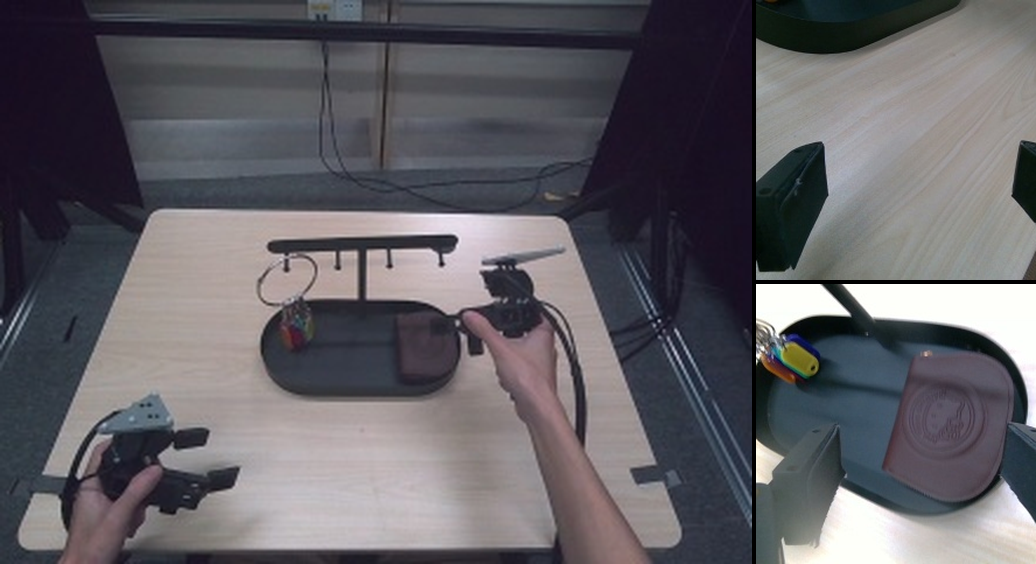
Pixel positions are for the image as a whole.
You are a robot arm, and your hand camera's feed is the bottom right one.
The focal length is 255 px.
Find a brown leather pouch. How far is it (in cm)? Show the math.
Position in the image: (950, 429)
Edge pixels: (932, 497), (972, 353)
Size in the image = √((972 − 932)² + (497 − 353)²) = 149 px
True size ≈ 10.6 cm
Distance = focal length × true size ÷ size in the image = 255 × 10.6 ÷ 149 = 18.1 cm
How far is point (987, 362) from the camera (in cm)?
17.7
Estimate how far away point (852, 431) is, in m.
0.250
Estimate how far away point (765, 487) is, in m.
0.067
